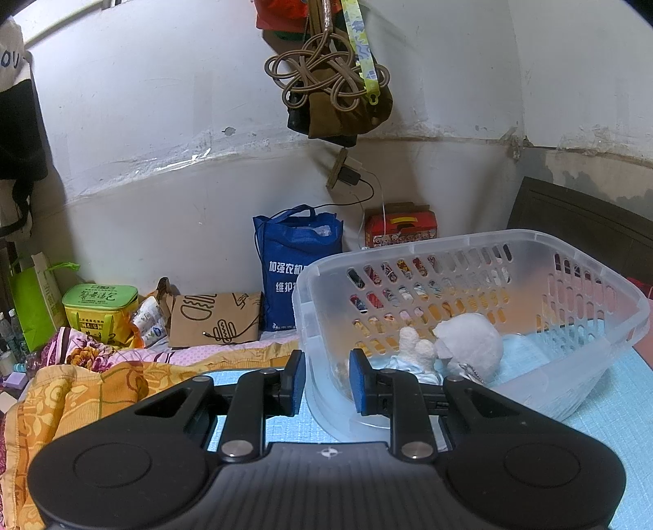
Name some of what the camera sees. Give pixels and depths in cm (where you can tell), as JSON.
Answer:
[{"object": "clear plastic basket", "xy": [531, 261]}, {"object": "blue bag", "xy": [294, 269]}, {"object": "wall", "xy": [438, 75], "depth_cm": 84.1}, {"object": "white plush toy", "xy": [469, 344], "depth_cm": 24.6}]

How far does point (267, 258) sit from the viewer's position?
87.9 centimetres

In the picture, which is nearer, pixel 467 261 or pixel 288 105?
pixel 467 261

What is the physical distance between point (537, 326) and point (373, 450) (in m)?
0.300

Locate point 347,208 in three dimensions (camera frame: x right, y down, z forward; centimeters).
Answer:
(7.1, -26.5, 98.6)

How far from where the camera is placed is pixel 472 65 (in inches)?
32.84

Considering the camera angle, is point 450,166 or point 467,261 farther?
point 450,166

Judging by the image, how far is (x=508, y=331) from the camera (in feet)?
0.961

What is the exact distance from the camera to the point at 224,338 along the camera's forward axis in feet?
2.973

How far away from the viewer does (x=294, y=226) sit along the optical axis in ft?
2.889

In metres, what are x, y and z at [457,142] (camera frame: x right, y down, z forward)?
(0.493, -0.547, 0.969)

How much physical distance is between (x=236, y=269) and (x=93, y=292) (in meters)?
0.518

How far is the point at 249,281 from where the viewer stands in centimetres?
100.8

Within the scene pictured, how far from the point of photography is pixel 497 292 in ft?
0.955

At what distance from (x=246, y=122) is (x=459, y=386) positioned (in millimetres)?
934

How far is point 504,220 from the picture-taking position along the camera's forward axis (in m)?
1.158

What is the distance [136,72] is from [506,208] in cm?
150.0

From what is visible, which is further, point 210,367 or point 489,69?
point 489,69
